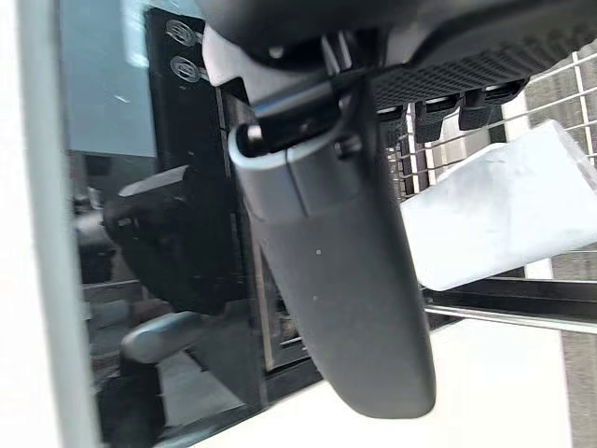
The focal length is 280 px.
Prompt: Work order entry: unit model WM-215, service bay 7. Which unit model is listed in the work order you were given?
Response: The unit model listed is WM-215.

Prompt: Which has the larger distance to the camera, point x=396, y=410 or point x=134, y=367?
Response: Point x=134, y=367

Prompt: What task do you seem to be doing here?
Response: Possibly handling items near a wire rack

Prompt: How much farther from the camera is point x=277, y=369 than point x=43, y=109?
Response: ~11.4 cm

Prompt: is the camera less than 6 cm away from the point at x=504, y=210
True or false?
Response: False

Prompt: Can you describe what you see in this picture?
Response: A dark grey and black gripper part fills the middle of a tilted view, with a white wrapped or folded item on a metal wire rack to the right and a glossy dark reflective surface to the left.

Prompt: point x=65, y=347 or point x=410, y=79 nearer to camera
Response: Point x=410, y=79

